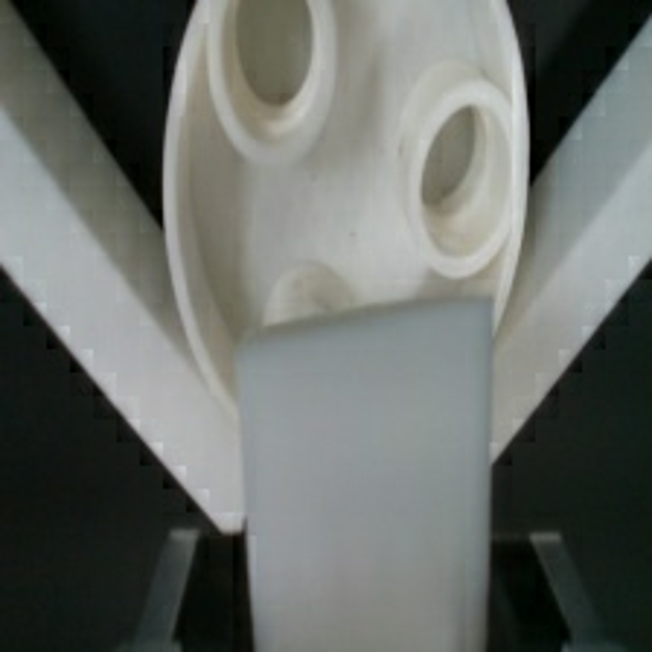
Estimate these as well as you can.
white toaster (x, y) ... Not in frame
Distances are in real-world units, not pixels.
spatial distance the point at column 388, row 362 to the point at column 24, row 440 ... 16 cm
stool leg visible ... Yes
